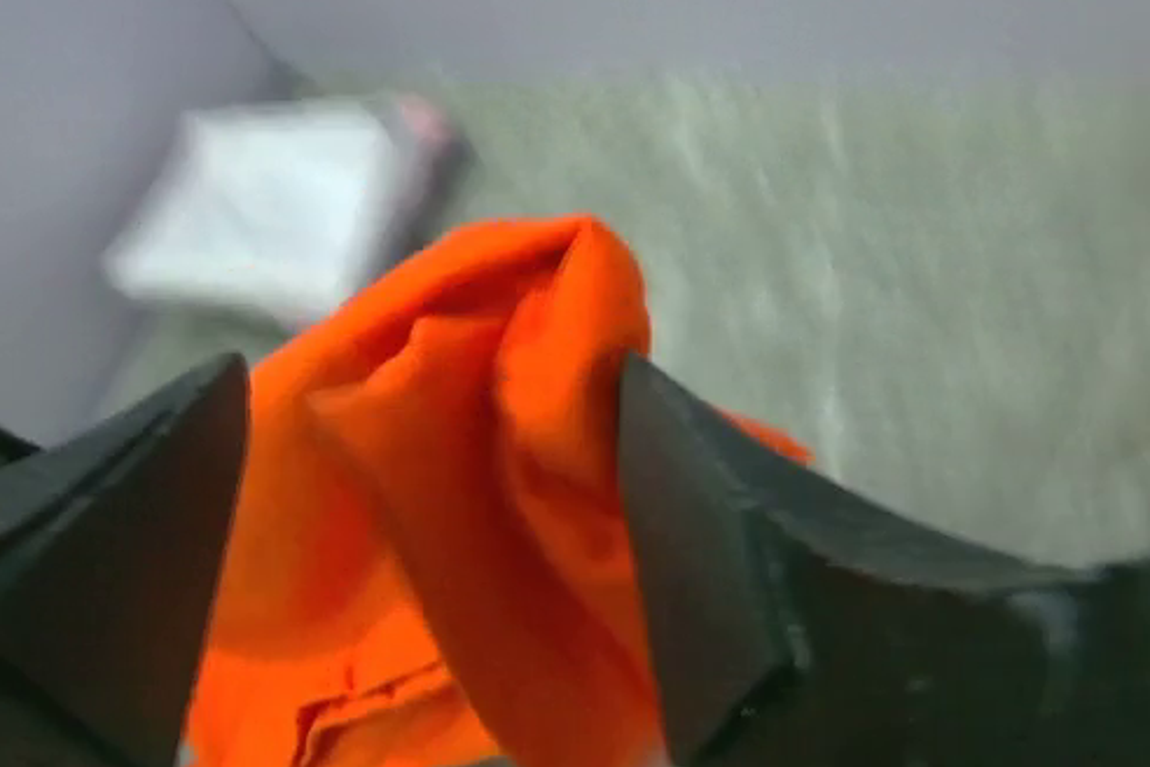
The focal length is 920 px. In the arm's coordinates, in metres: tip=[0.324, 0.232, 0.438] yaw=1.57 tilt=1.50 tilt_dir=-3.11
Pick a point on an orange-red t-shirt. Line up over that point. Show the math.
Orange-red t-shirt: at (477, 480)
Going straight down, the gripper lands at: (427, 379)
Offset right in the picture ≈ 0.000 m
Offset up in the picture ≈ -0.011 m
Picture right, in the arm's axes = (cos(yaw), sin(yaw)) = (cos(1.57), sin(1.57)) = (0.001, 1.000)
Picture up, in the arm's axes = (-sin(yaw), cos(yaw)) = (-1.000, 0.001)
Move = offset right × picture right + offset up × picture up = 0.000 × (0.001, 1.000) + (-0.011) × (-1.000, 0.001) = (0.011, 0.000) m
New position = tip + move = (0.324, 0.232) + (0.011, 0.000) = (0.335, 0.232) m
Distance to move = √(0.011² + 0.000²) = 0.011 m
Already lined up (within 0.02 m)? 0.011 < 0.02, so yes
